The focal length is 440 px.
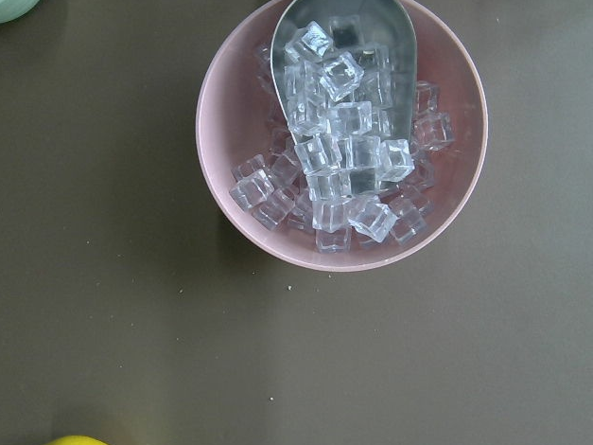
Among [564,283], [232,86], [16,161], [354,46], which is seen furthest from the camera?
[16,161]

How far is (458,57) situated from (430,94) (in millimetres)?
39

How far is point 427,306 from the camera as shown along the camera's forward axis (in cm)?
38.6

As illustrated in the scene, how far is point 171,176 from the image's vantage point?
15.76 inches

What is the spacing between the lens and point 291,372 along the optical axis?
390mm

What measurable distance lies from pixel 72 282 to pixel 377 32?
336mm

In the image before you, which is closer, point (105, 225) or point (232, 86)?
point (232, 86)

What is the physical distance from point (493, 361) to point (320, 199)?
0.219 m

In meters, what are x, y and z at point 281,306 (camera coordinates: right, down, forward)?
(-0.014, 0.075, 0.392)

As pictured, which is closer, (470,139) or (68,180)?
(470,139)

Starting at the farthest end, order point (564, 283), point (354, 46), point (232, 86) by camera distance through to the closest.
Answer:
point (564, 283), point (232, 86), point (354, 46)

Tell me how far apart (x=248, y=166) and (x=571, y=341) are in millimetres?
317

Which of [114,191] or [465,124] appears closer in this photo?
[465,124]

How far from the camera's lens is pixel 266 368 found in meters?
0.391

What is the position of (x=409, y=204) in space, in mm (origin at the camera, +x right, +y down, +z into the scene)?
(82, -13, 317)

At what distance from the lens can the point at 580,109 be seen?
0.385 meters

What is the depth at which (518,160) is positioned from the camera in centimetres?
38.6

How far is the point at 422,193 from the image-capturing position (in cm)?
34.2

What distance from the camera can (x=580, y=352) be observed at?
14.91 inches

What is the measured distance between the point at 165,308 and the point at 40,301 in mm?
118

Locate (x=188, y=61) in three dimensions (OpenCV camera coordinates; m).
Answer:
(-0.099, -0.149, 0.403)

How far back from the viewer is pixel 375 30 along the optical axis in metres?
0.301

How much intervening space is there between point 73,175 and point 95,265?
3.37 inches
